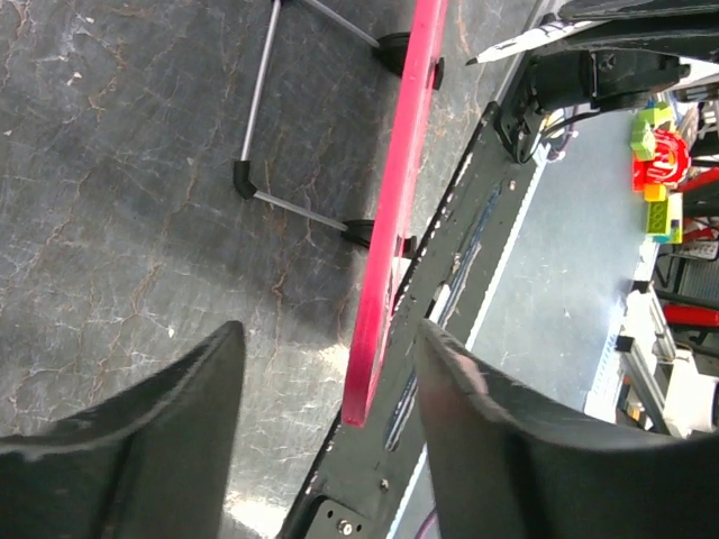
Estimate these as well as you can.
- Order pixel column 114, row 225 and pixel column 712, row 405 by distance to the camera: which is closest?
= pixel column 114, row 225
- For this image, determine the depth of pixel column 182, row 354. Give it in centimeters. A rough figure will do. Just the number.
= 30
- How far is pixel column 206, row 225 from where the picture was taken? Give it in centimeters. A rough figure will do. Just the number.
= 31
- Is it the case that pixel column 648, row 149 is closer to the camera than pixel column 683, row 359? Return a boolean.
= true
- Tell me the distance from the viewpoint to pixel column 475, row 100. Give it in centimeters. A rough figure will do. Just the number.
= 51
